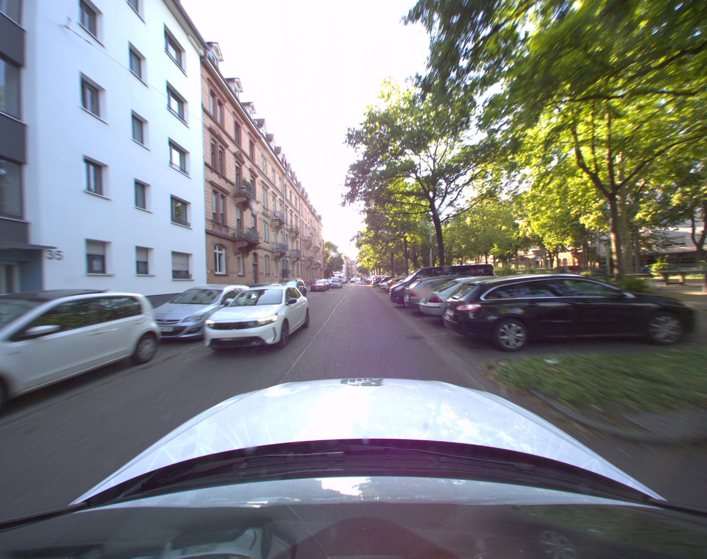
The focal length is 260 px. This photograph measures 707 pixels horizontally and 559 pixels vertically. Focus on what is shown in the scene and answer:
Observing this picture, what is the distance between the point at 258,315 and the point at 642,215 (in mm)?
42095

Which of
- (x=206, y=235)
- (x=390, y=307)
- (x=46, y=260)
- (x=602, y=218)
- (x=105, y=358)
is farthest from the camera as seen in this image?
(x=602, y=218)

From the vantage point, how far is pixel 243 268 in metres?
22.9

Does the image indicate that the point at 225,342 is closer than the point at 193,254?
Yes

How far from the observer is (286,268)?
1414 inches

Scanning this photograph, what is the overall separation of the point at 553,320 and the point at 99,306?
27.0 feet

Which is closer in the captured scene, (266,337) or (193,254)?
(266,337)

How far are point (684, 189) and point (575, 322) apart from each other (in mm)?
38112

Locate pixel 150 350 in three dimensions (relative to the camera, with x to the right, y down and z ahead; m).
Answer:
(-4.35, 1.50, 5.54)

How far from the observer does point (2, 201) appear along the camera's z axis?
7645 millimetres

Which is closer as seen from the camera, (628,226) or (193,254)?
(193,254)

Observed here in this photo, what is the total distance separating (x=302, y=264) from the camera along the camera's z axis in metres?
46.8

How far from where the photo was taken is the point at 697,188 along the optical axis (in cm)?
2687

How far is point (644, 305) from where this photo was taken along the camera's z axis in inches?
197

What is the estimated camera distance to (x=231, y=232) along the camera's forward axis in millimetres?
20673

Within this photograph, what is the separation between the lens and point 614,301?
514cm

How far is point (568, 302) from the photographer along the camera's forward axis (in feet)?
16.9

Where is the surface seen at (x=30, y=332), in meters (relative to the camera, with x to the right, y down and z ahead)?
(-4.39, 0.72, 3.55)

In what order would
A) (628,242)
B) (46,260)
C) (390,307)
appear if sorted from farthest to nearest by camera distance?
1. (628,242)
2. (390,307)
3. (46,260)

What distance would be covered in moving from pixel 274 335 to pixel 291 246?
35747mm

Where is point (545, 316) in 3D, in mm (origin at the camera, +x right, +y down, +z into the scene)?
(3661, 742, 5190)

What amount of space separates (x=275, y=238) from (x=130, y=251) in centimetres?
2144

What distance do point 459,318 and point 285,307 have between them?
161 inches
